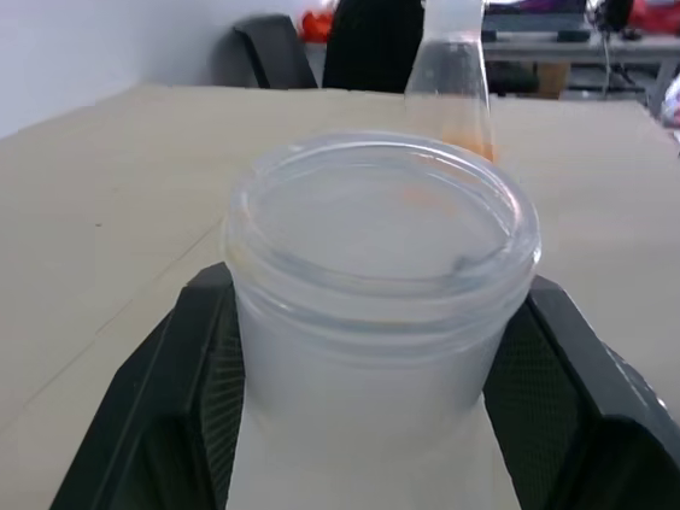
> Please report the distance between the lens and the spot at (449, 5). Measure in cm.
26.8 cm
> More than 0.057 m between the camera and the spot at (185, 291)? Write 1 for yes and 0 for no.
1
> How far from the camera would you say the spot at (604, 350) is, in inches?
2.6 in
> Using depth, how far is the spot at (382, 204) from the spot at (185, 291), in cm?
3.7 cm
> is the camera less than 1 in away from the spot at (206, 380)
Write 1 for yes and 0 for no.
0
